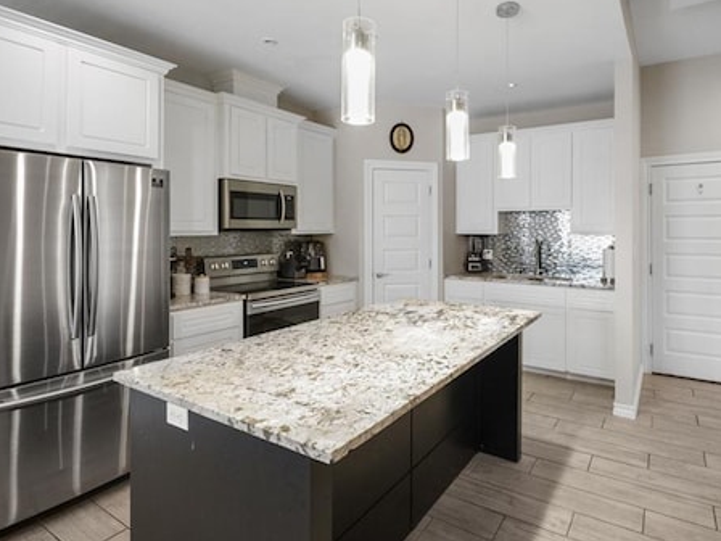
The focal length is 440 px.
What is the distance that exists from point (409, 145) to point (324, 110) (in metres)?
1.03

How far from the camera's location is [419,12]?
253cm

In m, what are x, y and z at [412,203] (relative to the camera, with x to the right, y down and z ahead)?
(0.57, -0.71, 4.58)

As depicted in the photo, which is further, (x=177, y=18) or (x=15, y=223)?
(x=177, y=18)

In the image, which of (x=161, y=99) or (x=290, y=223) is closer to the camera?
(x=161, y=99)

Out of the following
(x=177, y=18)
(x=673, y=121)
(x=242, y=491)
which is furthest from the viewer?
(x=673, y=121)

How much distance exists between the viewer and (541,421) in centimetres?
320

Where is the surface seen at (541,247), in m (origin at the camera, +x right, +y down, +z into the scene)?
(2.00, -0.26, 4.62)

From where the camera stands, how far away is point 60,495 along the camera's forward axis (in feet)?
8.09

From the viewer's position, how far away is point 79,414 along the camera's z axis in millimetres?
2500

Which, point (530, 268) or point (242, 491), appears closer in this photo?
point (242, 491)

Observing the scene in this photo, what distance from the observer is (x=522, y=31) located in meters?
2.70

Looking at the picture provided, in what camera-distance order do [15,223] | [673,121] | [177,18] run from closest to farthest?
[15,223] < [177,18] < [673,121]

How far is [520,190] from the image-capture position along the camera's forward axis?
438cm

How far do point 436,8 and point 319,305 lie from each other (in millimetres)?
2621

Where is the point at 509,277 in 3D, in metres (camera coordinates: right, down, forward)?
(1.58, 0.07, 4.46)

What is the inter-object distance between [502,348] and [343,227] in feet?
8.10

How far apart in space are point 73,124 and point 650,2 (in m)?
3.63

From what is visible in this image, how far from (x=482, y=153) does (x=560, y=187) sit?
3.03 ft

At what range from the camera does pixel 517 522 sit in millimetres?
2130

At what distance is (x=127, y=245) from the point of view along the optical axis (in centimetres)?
262

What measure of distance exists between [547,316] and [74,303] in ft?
11.7

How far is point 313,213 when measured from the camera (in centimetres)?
450
